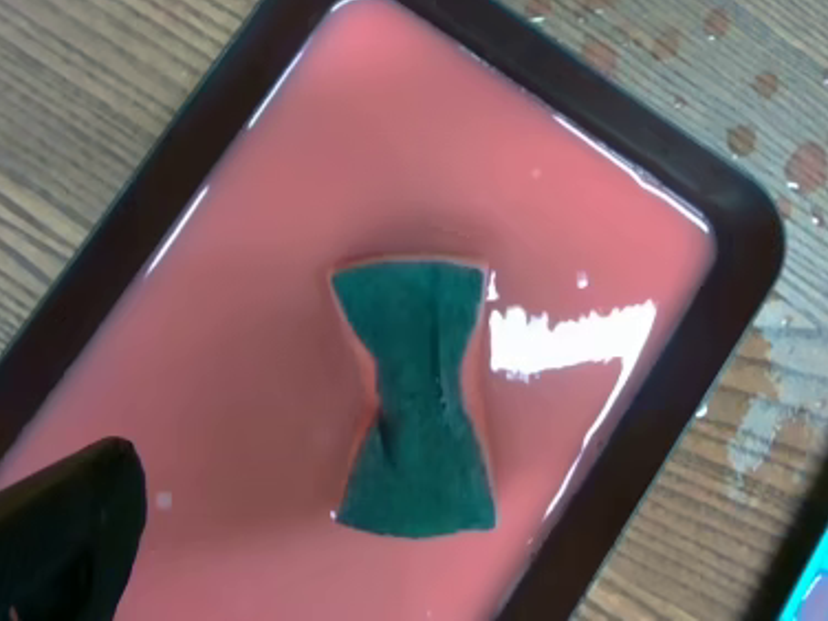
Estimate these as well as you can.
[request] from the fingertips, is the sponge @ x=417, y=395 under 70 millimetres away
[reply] No.
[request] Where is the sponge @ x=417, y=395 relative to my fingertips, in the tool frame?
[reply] Left by 23 millimetres / down by 76 millimetres / forward by 110 millimetres.
